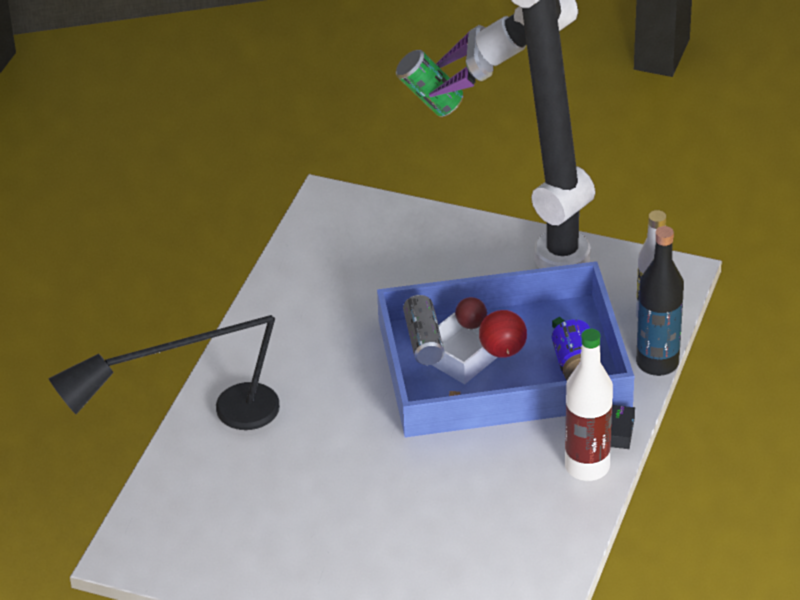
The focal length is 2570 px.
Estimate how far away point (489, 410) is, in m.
4.403
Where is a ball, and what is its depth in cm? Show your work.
Location: (470, 312)
Opposite edges: (455, 313), (486, 313)
Size in the image = 486 − 455 = 31 px
Real size ≈ 5.4 cm
Depth = focal length × real size / size in the image = 2570 × 5.4 / 31 = 447.7 cm
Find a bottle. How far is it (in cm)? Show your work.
Location: (588, 413)
Opposite edges: (566, 404), (611, 405)
Size in the image = √((611 − 566)² + (405 − 404)²) = 45 px
Real size ≈ 7.4 cm
Depth = focal length × real size / size in the image = 2570 × 7.4 / 45 = 422.6 cm
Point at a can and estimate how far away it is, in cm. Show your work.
Location: (427, 82)
Opposite edges: (404, 57), (455, 108)
Size in the image = √((455 − 404)² + (108 − 57)²) = 72 px
Real size ≈ 13.3 cm
Depth = focal length × real size / size in the image = 2570 × 13.3 / 72 = 474.7 cm
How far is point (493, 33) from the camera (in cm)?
462.2
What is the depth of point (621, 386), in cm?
441.4
